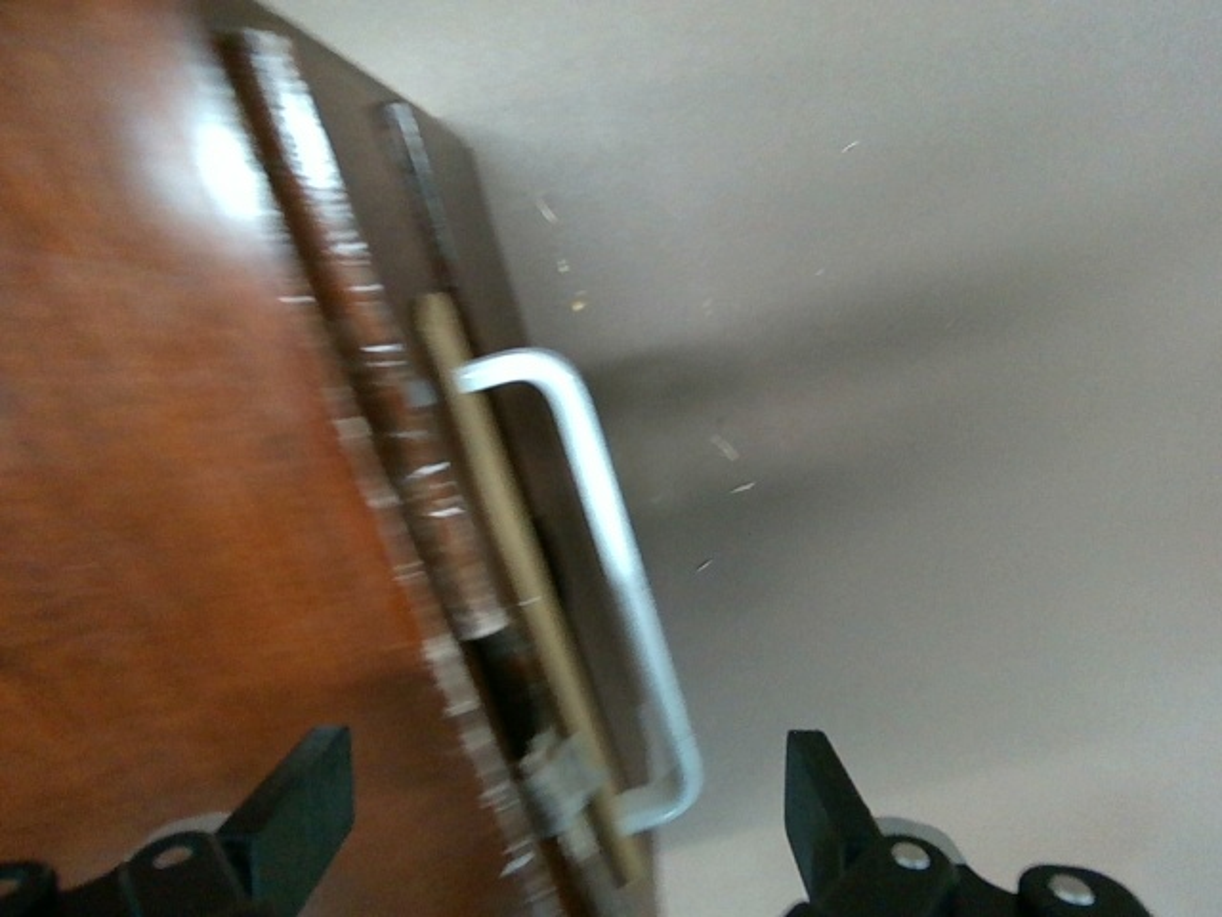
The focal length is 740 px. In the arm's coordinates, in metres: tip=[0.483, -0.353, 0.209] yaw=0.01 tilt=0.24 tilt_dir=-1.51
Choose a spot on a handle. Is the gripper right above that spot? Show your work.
Handle: pixel (615, 554)
Where the gripper would land: (589, 447)
Offset right in the picture ≈ 0.011 m
Offset up in the picture ≈ 0.011 m, ignoring height (the point only appears below the landing spot because of the viewpoint)
Picture right, in the arm's axes = (cos(yaw), sin(yaw)) = (cos(0.01), sin(0.01)) = (1.000, 0.010)
Picture up, in the arm's axes = (-sin(yaw), cos(yaw)) = (-0.010, 1.000)
Move = offset right × picture right + offset up × picture up = 0.011 × (1.000, 0.010) + 0.011 × (-0.010, 1.000) = (0.011, 0.011) m
New position = tip + move = (0.483, -0.353) + (0.011, 0.011) = (0.494, -0.342) m
Length of the move = √(0.011² + 0.011²) = 0.016 m
Lined up (within 0.02 m)? 0.016 < 0.02, so yes
